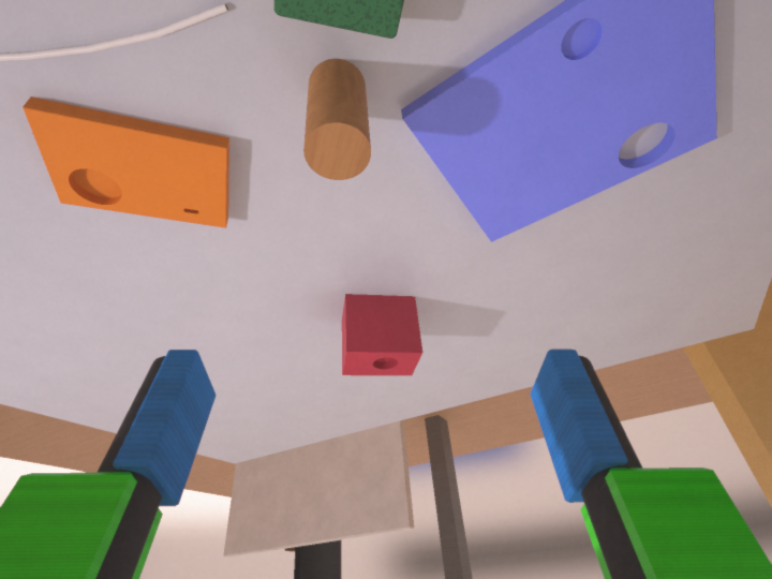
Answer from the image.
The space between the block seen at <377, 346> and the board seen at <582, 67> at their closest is 121 millimeters.
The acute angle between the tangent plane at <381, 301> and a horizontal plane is 90°.
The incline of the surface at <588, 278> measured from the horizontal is 0°.
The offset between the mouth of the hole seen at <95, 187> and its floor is 9 millimeters.
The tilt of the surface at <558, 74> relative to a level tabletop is 0°.
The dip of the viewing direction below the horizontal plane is 36°.
